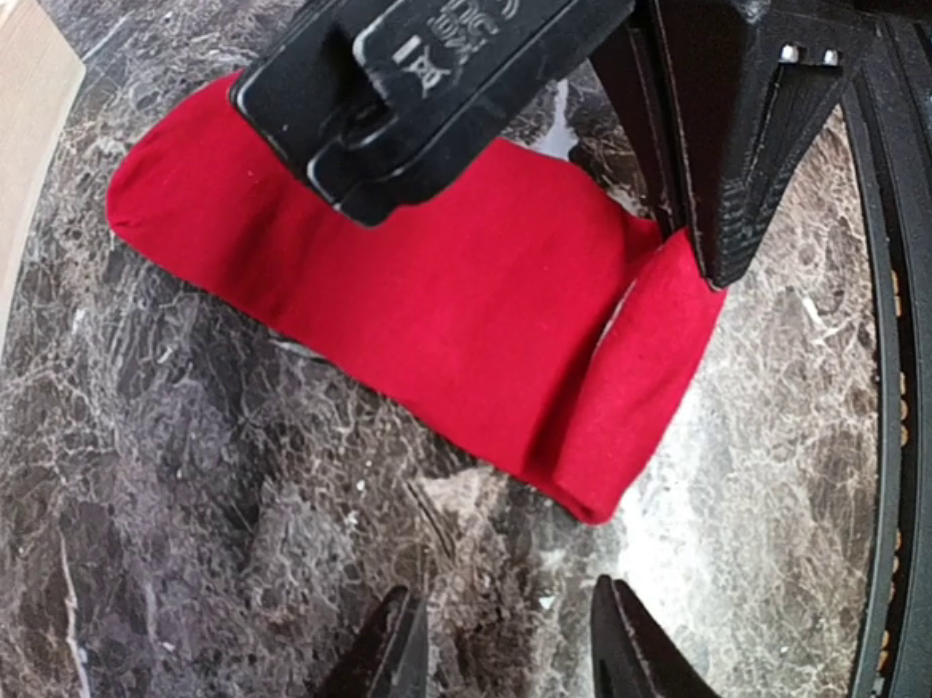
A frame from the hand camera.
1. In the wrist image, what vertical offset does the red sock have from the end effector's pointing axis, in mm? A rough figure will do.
up: 30 mm
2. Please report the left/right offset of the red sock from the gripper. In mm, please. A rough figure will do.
left: 9 mm
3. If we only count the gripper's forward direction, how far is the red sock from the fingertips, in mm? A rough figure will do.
67 mm
